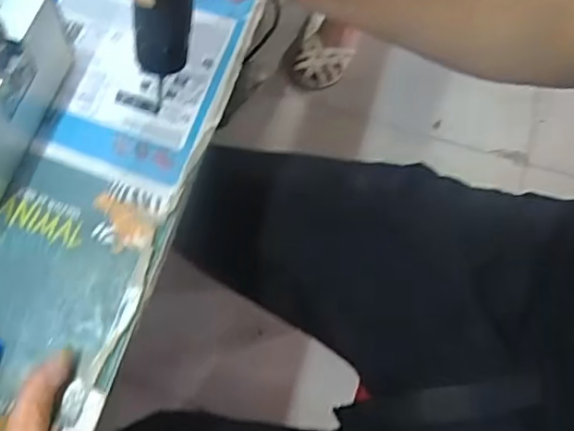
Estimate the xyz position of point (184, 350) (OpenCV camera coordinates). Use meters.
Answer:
(-0.198, 0.245, 1.152)

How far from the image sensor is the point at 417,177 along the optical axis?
601 mm

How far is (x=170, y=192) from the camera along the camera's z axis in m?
0.380

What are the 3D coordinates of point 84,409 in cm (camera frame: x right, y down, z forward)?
(-11.3, 10.6, 33.6)

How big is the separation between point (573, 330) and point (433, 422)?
125 millimetres

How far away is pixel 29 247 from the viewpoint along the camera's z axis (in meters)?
0.355

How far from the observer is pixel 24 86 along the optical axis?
1.112 ft

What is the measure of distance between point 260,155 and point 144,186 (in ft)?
0.862

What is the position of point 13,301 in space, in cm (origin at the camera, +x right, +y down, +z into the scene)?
(-16.3, 5.3, 34.6)

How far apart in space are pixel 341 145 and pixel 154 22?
1052 mm

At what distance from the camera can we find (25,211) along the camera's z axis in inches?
14.37

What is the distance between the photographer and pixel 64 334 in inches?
13.67

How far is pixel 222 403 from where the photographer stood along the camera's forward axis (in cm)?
101.7

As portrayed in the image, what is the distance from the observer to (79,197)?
1.222ft

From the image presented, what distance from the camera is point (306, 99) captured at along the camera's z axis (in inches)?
50.32
